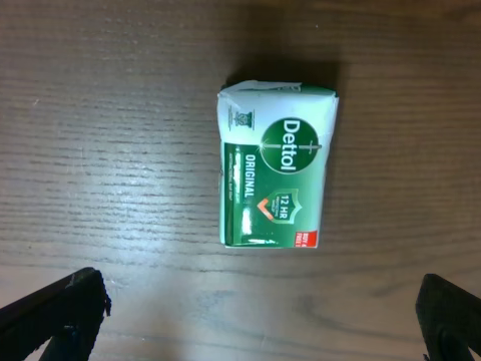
### If the end effector travels 3 cm straight along where it's pointed, does it stop short of the green-and-white Dettol soap pack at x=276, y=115? Yes or no?
yes

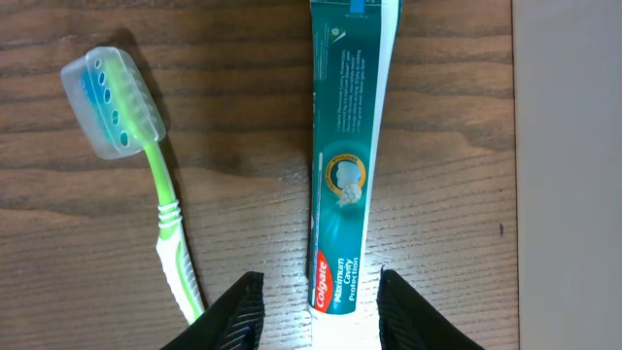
### If the end effector travels 6.4 cm straight along where it's pointed, does it stop short of the toothbrush? Yes or no?
no

